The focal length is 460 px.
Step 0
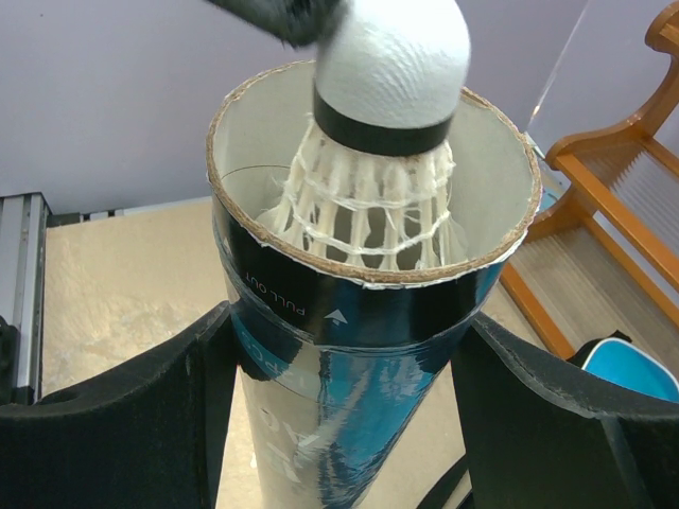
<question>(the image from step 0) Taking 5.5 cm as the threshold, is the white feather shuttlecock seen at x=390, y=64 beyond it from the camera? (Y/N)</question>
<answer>Y</answer>
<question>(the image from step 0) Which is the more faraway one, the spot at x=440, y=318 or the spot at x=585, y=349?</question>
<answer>spot at x=585, y=349</answer>
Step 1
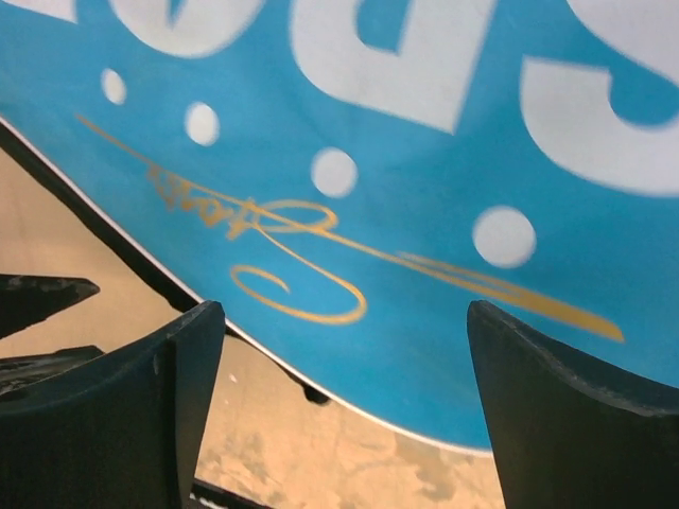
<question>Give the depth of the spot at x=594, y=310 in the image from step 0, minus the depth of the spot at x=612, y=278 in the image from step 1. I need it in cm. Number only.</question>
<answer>40.1</answer>
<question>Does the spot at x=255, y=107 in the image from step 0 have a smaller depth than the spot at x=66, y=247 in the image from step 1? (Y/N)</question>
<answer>Y</answer>
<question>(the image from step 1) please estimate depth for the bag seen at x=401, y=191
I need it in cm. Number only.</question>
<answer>17.8</answer>
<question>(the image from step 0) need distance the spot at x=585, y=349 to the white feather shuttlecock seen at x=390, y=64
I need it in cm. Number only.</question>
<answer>48.2</answer>
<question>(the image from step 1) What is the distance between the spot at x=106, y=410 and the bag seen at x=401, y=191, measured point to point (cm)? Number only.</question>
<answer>12.9</answer>
